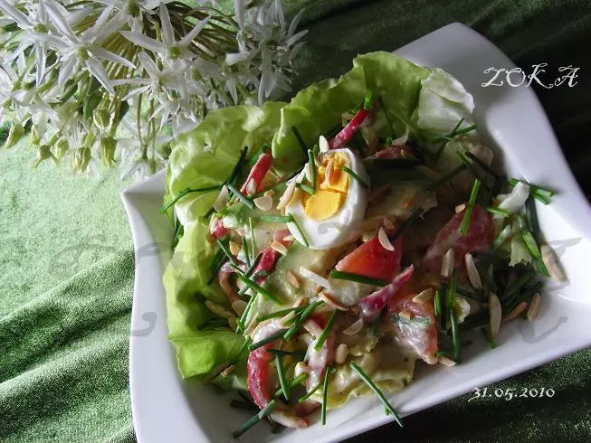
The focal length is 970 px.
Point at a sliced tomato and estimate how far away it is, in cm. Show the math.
Location: (415, 326)
Edges: (401, 296), (433, 362)
Size in pixels = √((433 - 401)² + (362 - 296)²) = 73 px
True size ≈ 3.6 cm
Distance from the camera = focal length · true size / size in pixels = 970 · 3.6 / 73 = 47.8 cm
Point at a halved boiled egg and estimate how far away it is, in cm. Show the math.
Location: (329, 200)
Edges: (309, 247), (350, 150)
Size in pixels = √((350 - 309)² + (247 - 150)²) = 105 px
True size ≈ 5.2 cm
Distance from the camera = focal length · true size / size in pixels = 970 · 5.2 / 105 = 48.0 cm
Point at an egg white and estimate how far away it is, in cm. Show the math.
Location: (338, 221)
Edges: (308, 243), (365, 169)
Size in pixels = √((365 - 308)² + (243 - 169)²) = 93 px
True size ≈ 4.6 cm
Distance from the camera = focal length · true size / size in pixels = 970 · 4.6 / 93 = 48.0 cm
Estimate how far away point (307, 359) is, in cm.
48.2
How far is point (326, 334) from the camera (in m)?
0.472
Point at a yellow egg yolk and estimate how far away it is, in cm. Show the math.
Location: (328, 188)
Edges: (316, 221), (341, 154)
Size in pixels = √((341 - 316)² + (221 - 154)²) = 72 px
True size ≈ 3.6 cm
Distance from the camera = focal length · true size / size in pixels = 970 · 3.6 / 72 = 48.5 cm
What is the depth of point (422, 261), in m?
0.485
